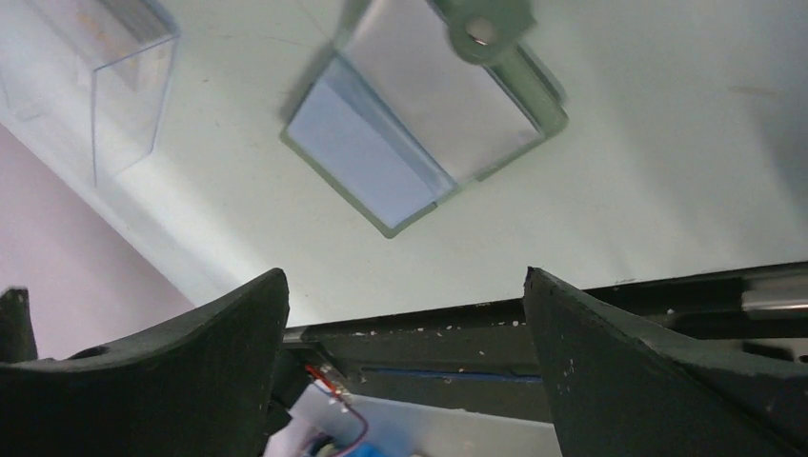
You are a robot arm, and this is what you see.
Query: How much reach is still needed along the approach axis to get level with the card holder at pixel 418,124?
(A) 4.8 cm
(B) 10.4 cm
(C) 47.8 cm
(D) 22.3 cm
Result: (B)
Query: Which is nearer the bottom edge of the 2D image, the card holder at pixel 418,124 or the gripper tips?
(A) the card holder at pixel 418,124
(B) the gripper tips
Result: (B)
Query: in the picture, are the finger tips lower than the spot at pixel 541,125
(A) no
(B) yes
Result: (B)
